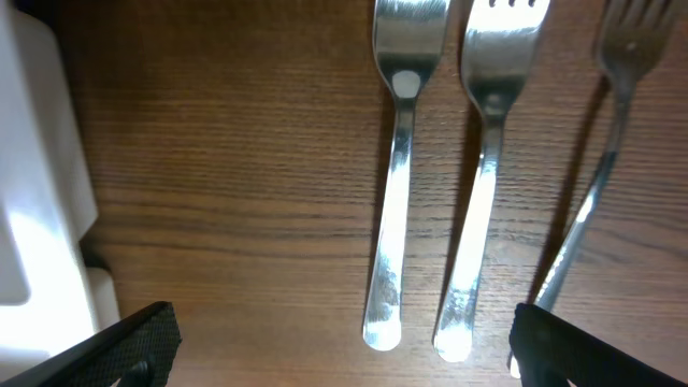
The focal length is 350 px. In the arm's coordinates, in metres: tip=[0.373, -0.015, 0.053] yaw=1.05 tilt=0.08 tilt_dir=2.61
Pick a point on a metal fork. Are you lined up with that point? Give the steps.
Metal fork: pixel (410, 26)
Going straight down, the gripper lands at: (341, 222)
Offset right in the image ≈ 0.024 m
Offset up in the image ≈ 0.078 m
Image right, in the arm's axes = (cos(yaw), sin(yaw)) = (cos(1.05), sin(1.05)) = (0.498, 0.867)
Image up, in the arm's axes = (-sin(yaw), cos(yaw)) = (-0.867, 0.498)
Move = offset right × image right + offset up × image up = 0.024 × (0.498, 0.867) + 0.078 × (-0.867, 0.498) = (-0.056, 0.060) m
Goal = tip + move = (0.373, -0.015) + (-0.056, 0.060) = (0.317, 0.045) m
Length of the move = √((-0.056)² + 0.060²) = 0.082 m
Lined up (within 0.02 m)? 0.082 ≥ 0.02, so no
